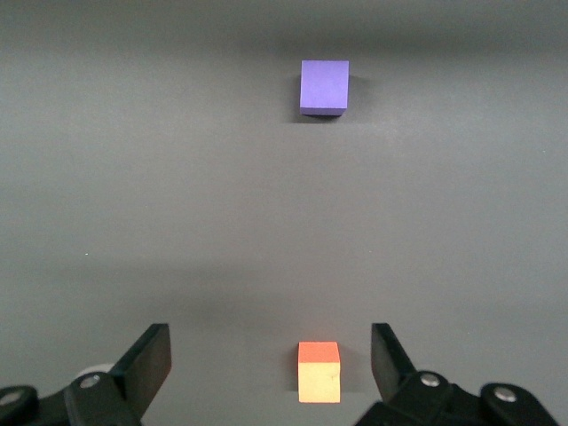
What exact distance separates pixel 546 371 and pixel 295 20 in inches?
25.87

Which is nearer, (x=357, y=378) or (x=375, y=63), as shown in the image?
(x=375, y=63)

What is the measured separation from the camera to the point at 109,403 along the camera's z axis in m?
0.09

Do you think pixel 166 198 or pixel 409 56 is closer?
pixel 409 56

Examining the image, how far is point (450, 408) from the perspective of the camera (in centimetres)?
9.7

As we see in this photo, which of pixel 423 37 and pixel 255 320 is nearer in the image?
pixel 423 37

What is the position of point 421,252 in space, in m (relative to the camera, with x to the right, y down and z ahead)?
(0.205, 0.058, 0.521)

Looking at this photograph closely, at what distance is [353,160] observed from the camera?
51.0cm

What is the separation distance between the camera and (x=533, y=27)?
0.47m

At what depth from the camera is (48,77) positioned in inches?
20.49

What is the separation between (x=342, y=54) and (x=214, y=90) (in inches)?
7.61

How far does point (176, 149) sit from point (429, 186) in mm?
386

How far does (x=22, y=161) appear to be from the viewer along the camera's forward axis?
54.0cm

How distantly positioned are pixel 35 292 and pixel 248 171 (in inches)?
16.27

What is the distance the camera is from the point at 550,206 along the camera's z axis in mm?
501

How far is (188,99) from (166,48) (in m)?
0.08

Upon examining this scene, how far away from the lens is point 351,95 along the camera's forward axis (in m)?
0.50

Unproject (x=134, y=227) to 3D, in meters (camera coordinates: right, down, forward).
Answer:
(-0.241, 0.021, 0.544)

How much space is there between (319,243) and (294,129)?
0.18 meters

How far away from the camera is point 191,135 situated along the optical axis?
0.52 metres

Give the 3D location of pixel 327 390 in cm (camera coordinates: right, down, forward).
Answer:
(6.0, 25.9, 50.1)
